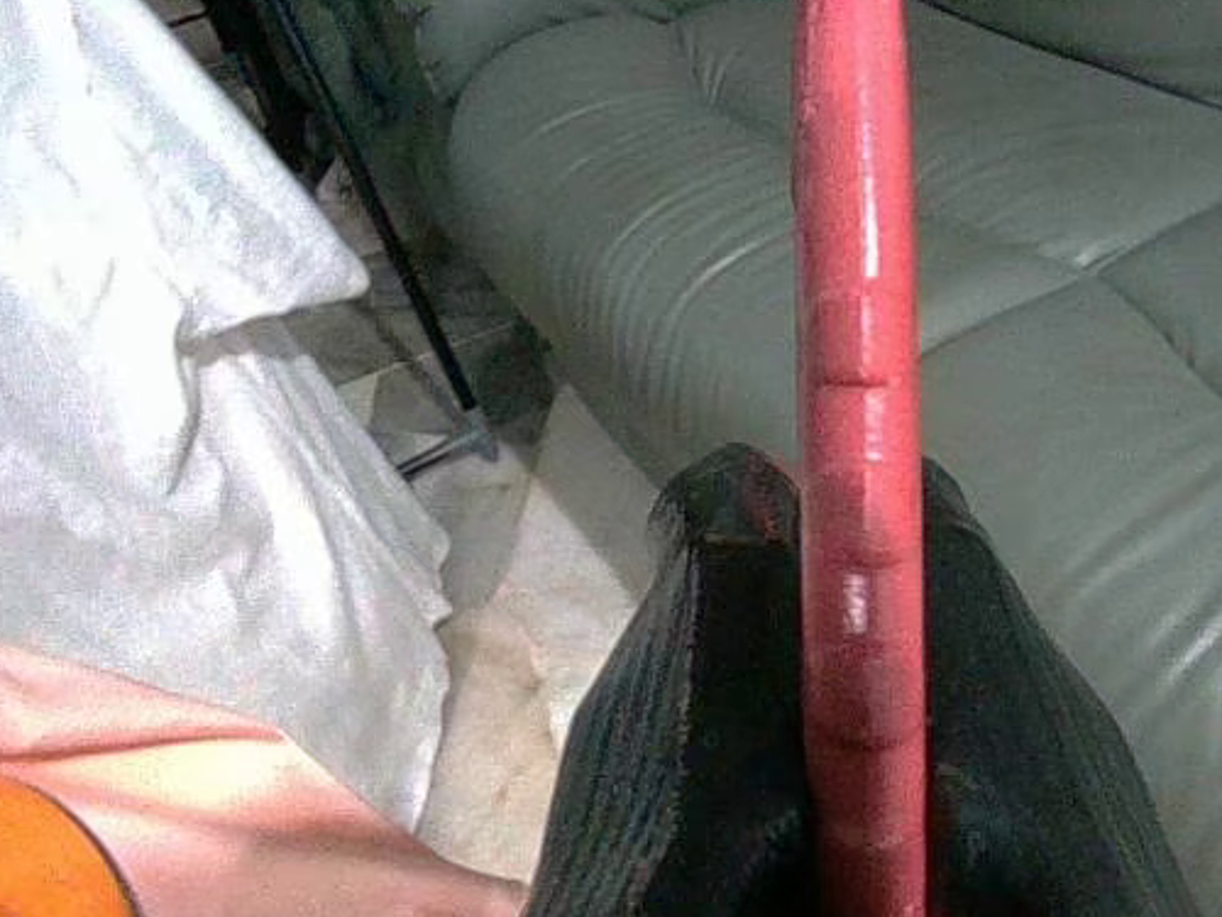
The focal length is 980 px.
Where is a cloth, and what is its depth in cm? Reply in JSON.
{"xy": [174, 517], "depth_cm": 61.8}
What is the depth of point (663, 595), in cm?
7.2
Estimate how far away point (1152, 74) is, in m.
0.894
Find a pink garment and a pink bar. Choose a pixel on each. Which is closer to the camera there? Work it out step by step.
Pink garment: at (233, 837), depth ≈ 26.1 cm
Pink bar: at (863, 659), depth ≈ 5.8 cm
Comparison: 5.8 < 26.1
Answer: pink bar
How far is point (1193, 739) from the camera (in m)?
0.461
